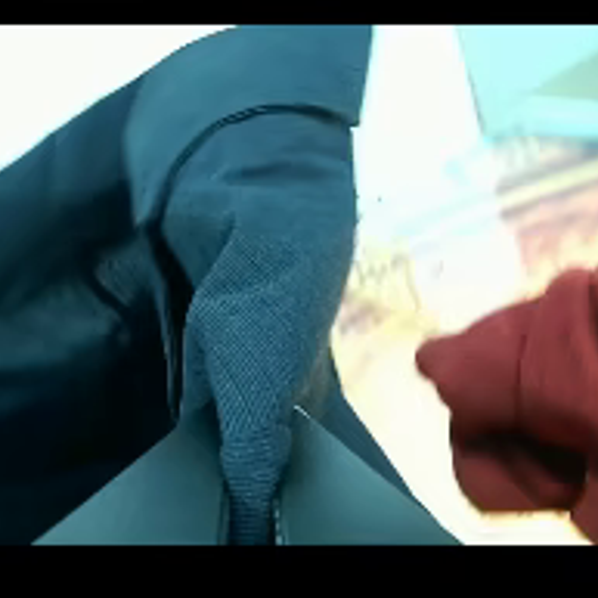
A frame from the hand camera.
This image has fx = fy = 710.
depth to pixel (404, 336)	85.7 centimeters
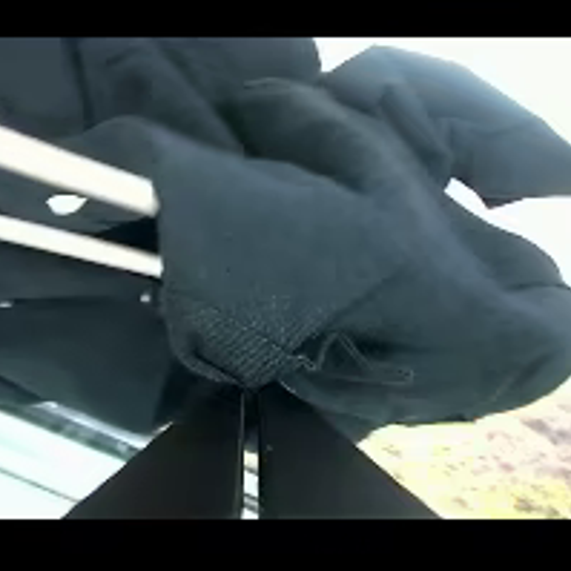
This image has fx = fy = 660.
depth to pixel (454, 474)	53.9 centimeters
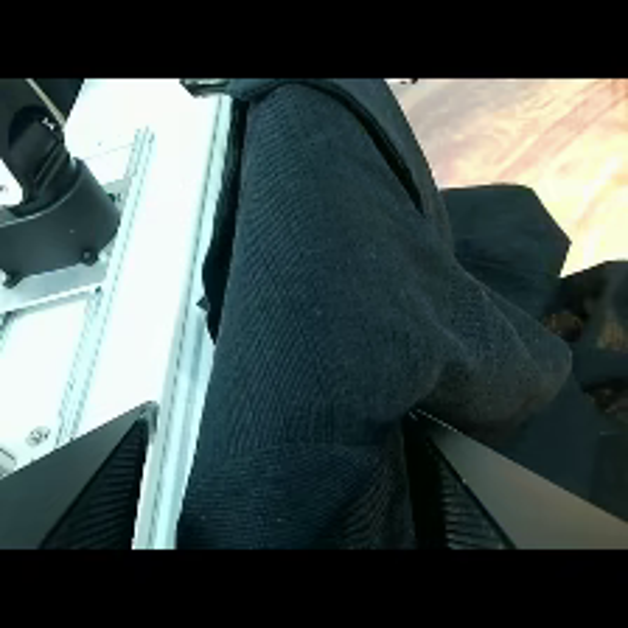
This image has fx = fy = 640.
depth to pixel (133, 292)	67.1 centimeters
